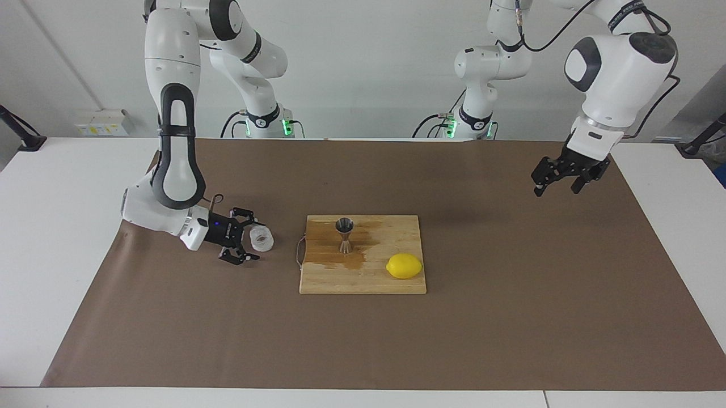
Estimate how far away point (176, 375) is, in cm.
79.1
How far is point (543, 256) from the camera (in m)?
0.980
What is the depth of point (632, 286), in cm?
93.8
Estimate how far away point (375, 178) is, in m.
1.147
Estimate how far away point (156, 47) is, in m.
0.712
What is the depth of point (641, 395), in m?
0.784
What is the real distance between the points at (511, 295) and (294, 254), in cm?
59.3
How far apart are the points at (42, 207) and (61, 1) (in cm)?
96.8
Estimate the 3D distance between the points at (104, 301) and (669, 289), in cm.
148.4
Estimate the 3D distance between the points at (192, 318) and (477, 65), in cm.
110.2
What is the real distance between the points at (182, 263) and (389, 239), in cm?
57.2
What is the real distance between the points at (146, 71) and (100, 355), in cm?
65.6
